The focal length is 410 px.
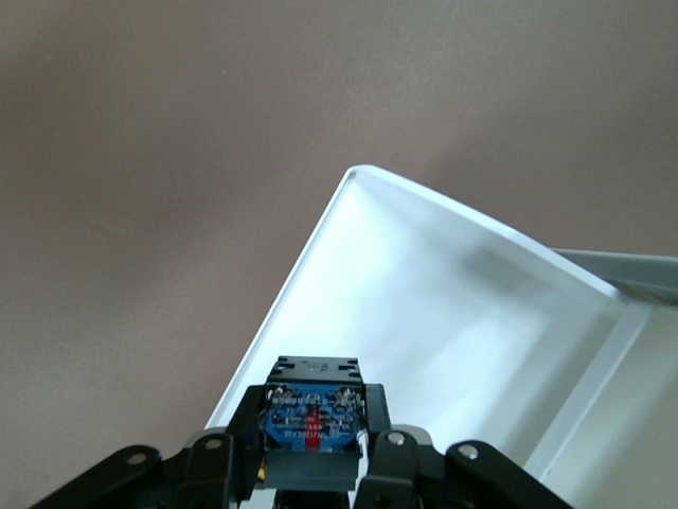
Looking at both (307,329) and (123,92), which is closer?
(307,329)

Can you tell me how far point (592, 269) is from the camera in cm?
18.6

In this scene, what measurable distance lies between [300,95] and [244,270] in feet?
0.548

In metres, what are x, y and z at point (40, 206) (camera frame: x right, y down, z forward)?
(-0.275, -0.046, 0.372)

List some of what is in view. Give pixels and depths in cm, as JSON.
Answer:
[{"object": "red button", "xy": [314, 419], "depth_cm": 13.4}]

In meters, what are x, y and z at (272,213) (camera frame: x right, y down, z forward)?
(-0.063, -0.039, 0.377)

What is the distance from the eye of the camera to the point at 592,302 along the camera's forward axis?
190 millimetres

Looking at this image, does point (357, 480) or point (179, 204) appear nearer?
point (357, 480)

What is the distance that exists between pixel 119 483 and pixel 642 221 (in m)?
0.449

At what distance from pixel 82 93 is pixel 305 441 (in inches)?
14.99

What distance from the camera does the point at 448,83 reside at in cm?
36.9

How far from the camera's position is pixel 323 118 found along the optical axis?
37.0 centimetres

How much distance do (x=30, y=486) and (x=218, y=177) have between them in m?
0.348

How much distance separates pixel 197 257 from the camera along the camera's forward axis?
378 mm

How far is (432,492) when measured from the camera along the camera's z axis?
0.105 m

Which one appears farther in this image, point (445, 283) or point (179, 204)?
point (179, 204)

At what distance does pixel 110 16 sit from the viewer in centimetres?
35.9

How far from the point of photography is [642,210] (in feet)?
1.250
